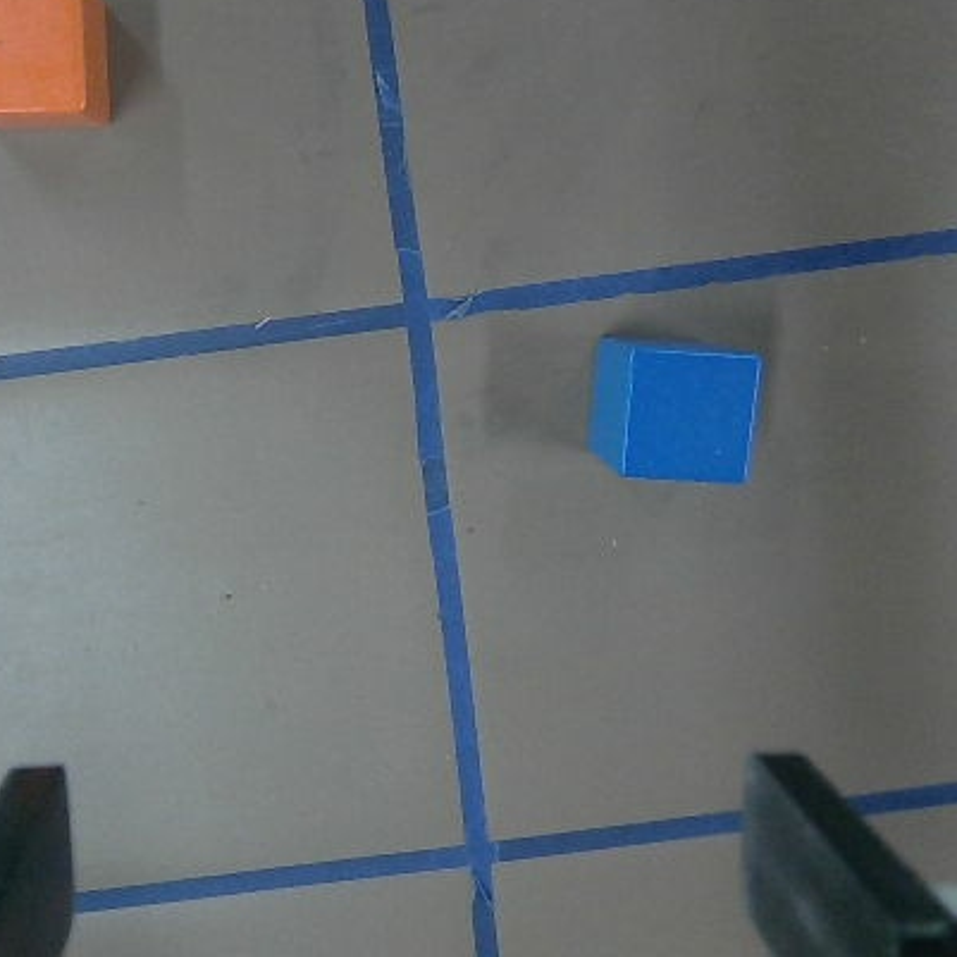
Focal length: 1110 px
- the blue block at (676, 406) lateral offset from jaws: right 11.9 cm
- approach-axis distance from the jaw tips to the blue block at (676, 406): 25.1 cm
